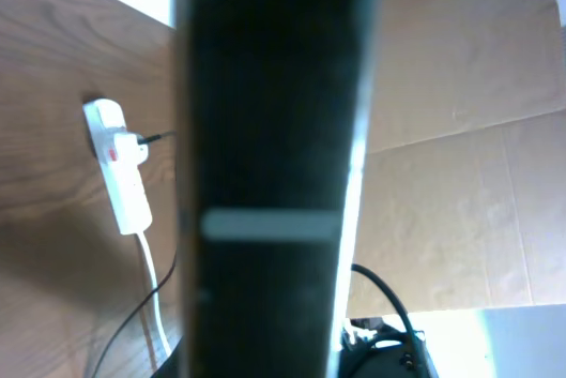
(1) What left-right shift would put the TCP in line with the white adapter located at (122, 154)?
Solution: left: 18.1 cm
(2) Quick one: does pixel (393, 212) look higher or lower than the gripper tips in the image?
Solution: higher
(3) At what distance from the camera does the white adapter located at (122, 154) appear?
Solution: approximately 50.0 cm
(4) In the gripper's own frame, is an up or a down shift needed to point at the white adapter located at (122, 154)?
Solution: down
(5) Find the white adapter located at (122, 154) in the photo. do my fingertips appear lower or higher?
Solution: lower
